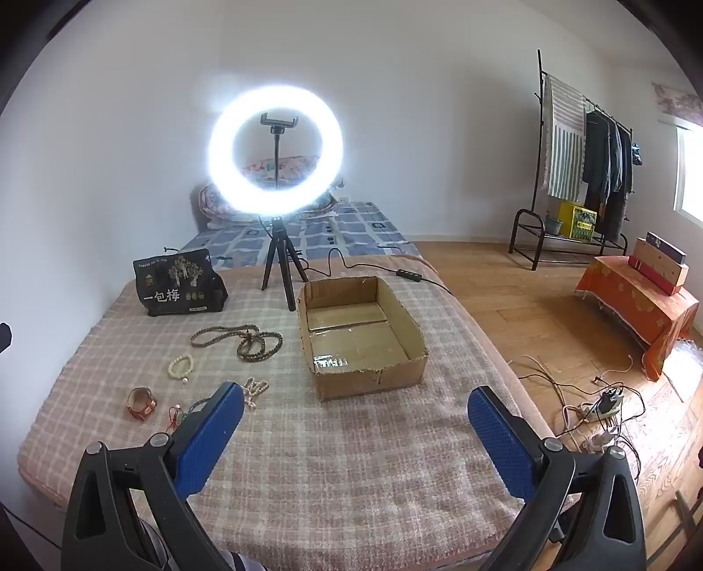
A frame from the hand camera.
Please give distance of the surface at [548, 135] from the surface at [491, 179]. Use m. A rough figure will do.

0.64

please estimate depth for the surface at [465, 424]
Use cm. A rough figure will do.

32

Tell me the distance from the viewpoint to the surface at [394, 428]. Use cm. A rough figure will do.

33

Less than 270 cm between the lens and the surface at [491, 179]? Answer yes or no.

Yes

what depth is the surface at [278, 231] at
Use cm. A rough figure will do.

56

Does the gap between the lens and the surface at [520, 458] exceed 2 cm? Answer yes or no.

Yes

